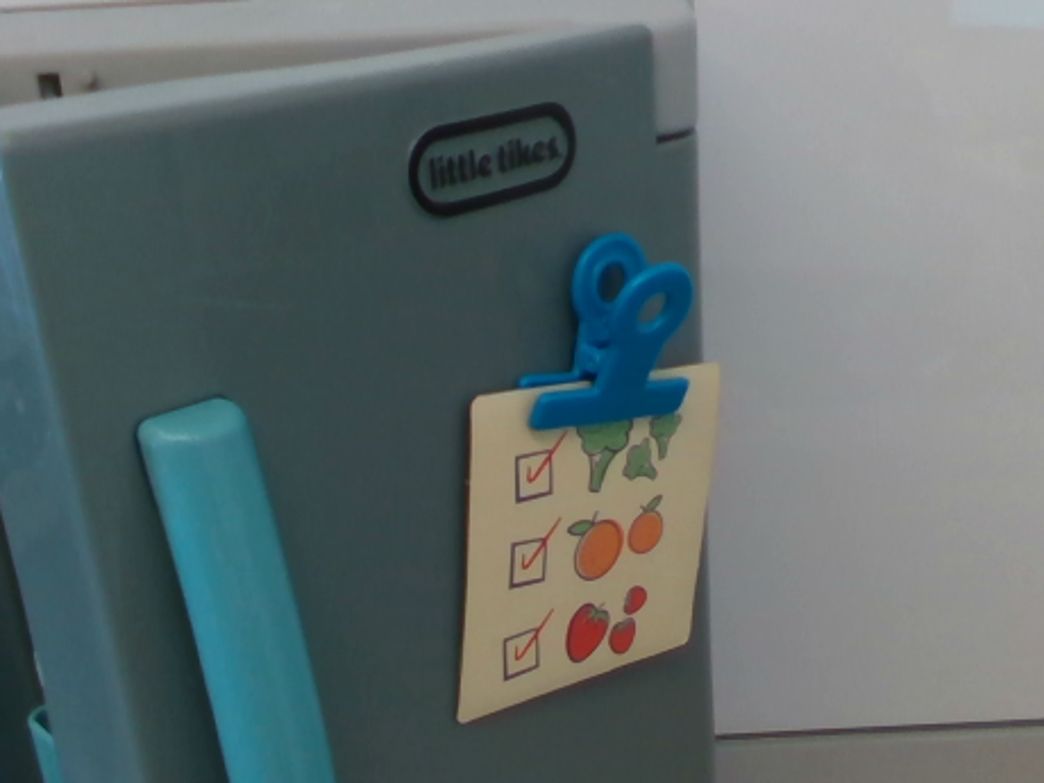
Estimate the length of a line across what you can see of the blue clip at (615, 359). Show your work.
Actual size: about 4.1 cm
Opposite edges: (583, 426), (663, 263)
Size in pixels = sqrt((663 - 583)^2 + (426 - 263)^2) = 182 px
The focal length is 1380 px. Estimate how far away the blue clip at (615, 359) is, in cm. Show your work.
Distance = focal length * actual size / size in pixels = 1380 * 4.1 / 182 = 31.1 cm
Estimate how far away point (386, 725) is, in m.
0.293
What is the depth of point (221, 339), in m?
0.245
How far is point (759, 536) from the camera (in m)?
0.590
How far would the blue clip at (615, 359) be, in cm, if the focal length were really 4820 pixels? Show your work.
Distance = focal length * actual size / size in pixels = 4820 * 4.1 / 182 = 108.6 cm
